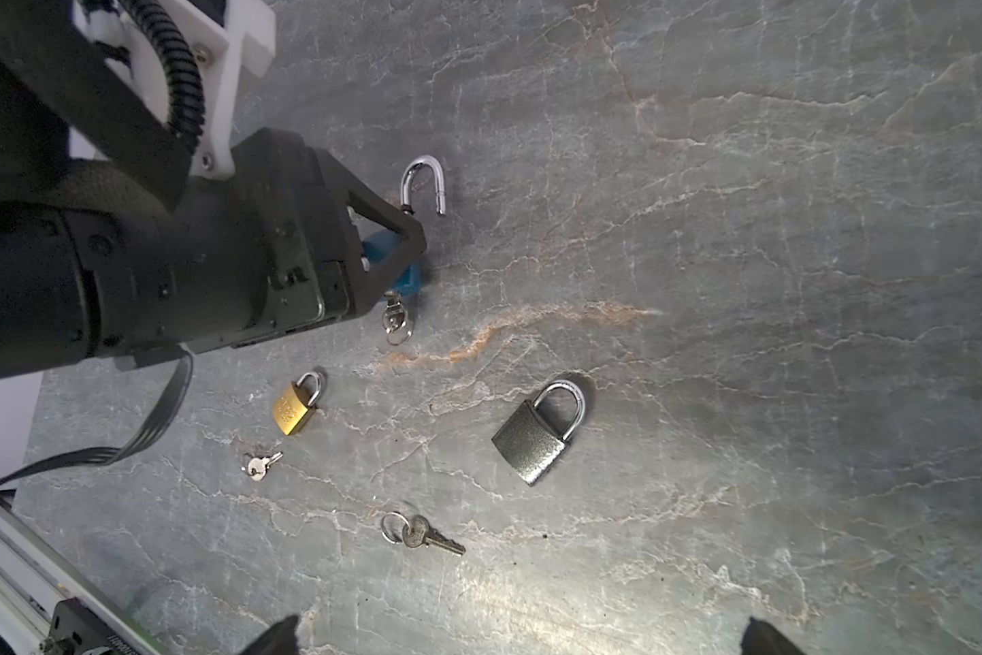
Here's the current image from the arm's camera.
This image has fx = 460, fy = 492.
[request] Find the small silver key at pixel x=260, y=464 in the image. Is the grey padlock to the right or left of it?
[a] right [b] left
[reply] [a]
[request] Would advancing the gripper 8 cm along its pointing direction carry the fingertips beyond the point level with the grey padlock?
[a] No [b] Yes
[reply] [a]
